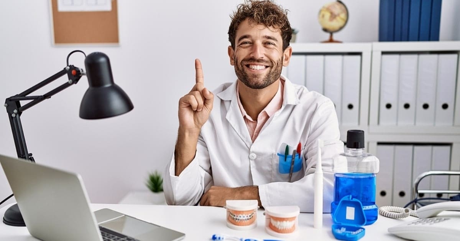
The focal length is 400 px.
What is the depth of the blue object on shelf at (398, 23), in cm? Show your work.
Edge pixels: (399, 0), (397, 41)
Real size across the line of sight ~ 20.6 cm
Size in the image = sqrt((399 - 397)**2 + (41 - 0)**2) = 41 px
Distance = focal length * real size / size in the image = 400 * 20.6 / 41 = 201.0 cm
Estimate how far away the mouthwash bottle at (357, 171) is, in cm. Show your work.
Edge pixels: (348, 130), (371, 224)
Real size across the line of sight ~ 25.4 cm
Size in the image = sqrt((371 - 348)**2 + (224 - 130)**2) = 97 px
Distance = focal length * real size / size in the image = 400 * 25.4 / 97 = 104.7 cm
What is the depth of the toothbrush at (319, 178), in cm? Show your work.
Edge pixels: (318, 139), (318, 228)
Real size across the line of sight ~ 22.3 cm
Size in the image = 228 - 139 = 89 px
Distance = focal length * real size / size in the image = 400 * 22.3 / 89 = 100.2 cm
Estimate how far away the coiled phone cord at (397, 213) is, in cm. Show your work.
Edge pixels: (378, 210), (417, 214)
Real size across the line of sight ~ 10.5 cm
Size in the image = sqrt((417 - 378)**2 + (214 - 210)**2) = 39 px
Distance = focal length * real size / size in the image = 400 * 10.5 / 39 = 107.7 cm
